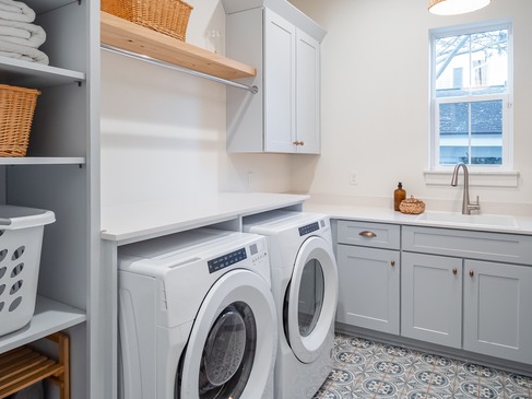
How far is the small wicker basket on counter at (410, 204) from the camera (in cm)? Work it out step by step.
Edges: (398, 205), (425, 205)
Real size ~ 19.0 cm
Apparent size = 425 - 398 = 27 px
Focal length ~ 440 px
Distance = focal length * real size / apparent size = 440 * 19.0 / 27 = 309.6 cm
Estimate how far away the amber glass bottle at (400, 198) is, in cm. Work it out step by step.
Edges: (399, 182), (399, 210)
Real size ~ 21.5 cm
Apparent size = 210 - 182 = 28 px
Distance = focal length * real size / apparent size = 440 * 21.5 / 28 = 337.9 cm
